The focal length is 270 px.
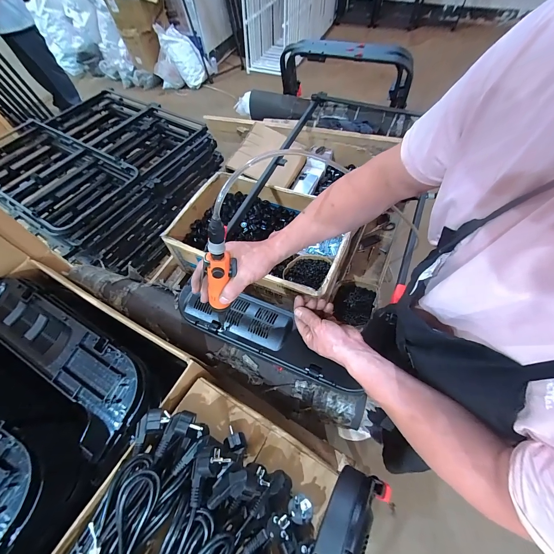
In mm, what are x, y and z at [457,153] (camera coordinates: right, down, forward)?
(206, -141, 313)

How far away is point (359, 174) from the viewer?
18.31 inches

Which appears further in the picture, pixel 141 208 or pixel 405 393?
pixel 141 208

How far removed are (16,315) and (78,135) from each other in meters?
2.223

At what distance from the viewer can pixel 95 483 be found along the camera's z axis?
490 millimetres

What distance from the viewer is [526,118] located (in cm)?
24.0

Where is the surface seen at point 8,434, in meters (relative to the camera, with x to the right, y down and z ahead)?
(-0.418, 0.245, 0.427)

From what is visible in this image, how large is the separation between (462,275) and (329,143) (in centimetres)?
95.0

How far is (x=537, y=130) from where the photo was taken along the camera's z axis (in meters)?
0.231

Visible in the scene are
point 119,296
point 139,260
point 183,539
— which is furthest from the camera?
point 139,260

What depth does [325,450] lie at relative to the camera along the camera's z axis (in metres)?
0.677

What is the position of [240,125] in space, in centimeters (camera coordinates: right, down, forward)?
(-15.8, -65.4, 118.7)

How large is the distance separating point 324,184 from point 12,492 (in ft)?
3.675

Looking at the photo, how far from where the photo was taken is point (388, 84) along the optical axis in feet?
7.339

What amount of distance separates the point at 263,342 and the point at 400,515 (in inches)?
47.66

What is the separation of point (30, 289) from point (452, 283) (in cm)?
81.4

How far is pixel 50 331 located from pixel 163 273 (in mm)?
461

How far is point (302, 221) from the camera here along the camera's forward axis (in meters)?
0.479

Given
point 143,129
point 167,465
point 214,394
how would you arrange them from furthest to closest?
point 143,129, point 214,394, point 167,465

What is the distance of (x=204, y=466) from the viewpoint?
385mm

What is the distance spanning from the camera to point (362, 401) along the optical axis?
0.559 metres

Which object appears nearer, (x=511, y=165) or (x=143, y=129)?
(x=511, y=165)
